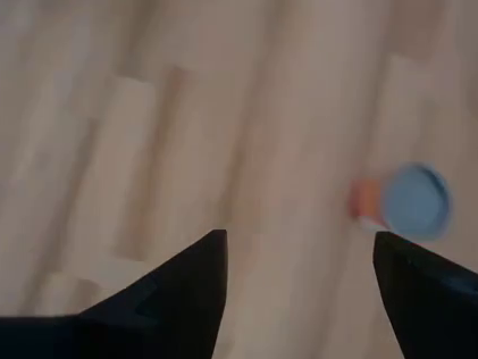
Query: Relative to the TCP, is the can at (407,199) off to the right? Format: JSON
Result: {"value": true}
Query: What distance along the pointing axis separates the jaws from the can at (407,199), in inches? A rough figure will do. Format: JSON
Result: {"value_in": 8}
